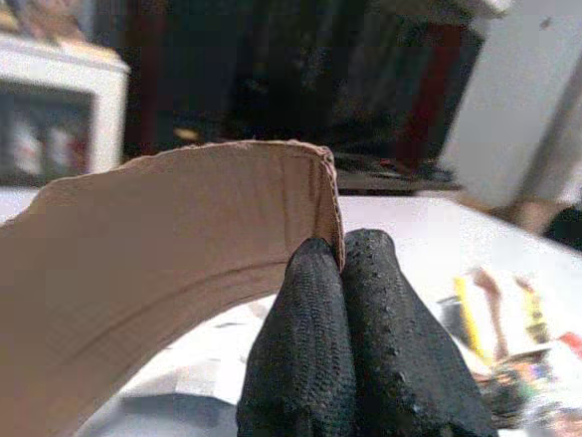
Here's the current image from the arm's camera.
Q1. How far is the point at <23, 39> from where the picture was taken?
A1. Roughly 832 millimeters from the viewpoint.

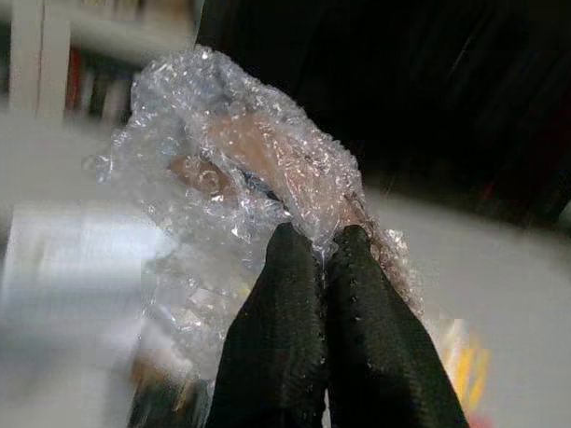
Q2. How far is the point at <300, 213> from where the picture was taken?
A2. Roughly 98 millimeters from the viewpoint.

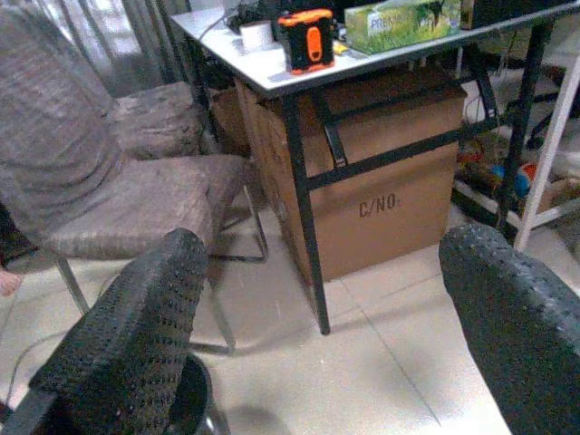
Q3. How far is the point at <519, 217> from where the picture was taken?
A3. Roughly 1052 millimeters from the viewpoint.

